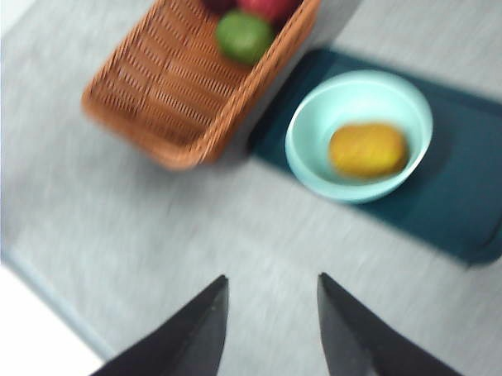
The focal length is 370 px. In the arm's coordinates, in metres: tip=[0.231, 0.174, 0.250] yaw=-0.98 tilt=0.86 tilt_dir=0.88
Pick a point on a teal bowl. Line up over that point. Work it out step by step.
Teal bowl: at (362, 95)
Where the gripper would land: (353, 340)
Error right in the picture ≈ 0.034 m
Error up in the picture ≈ 0.217 m
Picture right, in the arm's axes = (cos(yaw), sin(yaw)) = (cos(-0.98), sin(-0.98)) = (0.557, -0.830)
Picture up, in the arm's axes = (-sin(yaw), cos(yaw)) = (0.830, 0.557)
Move = error right × picture right + error up × picture up = 0.034 × (0.557, -0.830) + 0.217 × (0.830, 0.557) = (0.199, 0.093) m
Goal = tip + move = (0.231, 0.174) + (0.199, 0.093) = (0.430, 0.267) m
Distance to move = √(0.199² + 0.093²) = 0.220 m
Already lined up (within 0.02 m)? 0.220 ≥ 0.02, so no
